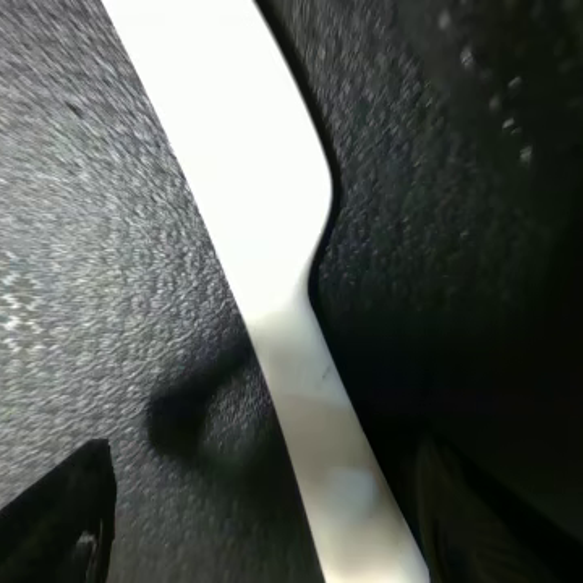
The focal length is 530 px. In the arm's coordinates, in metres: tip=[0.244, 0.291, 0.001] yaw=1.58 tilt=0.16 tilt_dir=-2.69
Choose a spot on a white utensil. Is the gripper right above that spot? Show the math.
White utensil: at (201, 49)
Spot straight below the gripper: (266, 455)
Offset right in the picture ≈ -0.010 m
Offset up in the picture ≈ 0.073 m
Picture right, in the arm's axes = (cos(yaw), sin(yaw)) = (cos(1.58), sin(1.58)) = (-0.009, 1.000)
Picture up, in the arm's axes = (-sin(yaw), cos(yaw)) = (-1.000, -0.009)
Move = offset right · picture right + offset up · picture up = -0.010 · (-0.009, 1.000) + 0.073 · (-1.000, -0.009) = (-0.073, -0.011) m
Goal = tip + move = (0.244, 0.291) + (-0.073, -0.011) = (0.171, 0.280) m
Distance to move = √((-0.073)² + (-0.011)²) = 0.074 m
Lined up (within 0.02 m)? 0.074 ≥ 0.02, so no
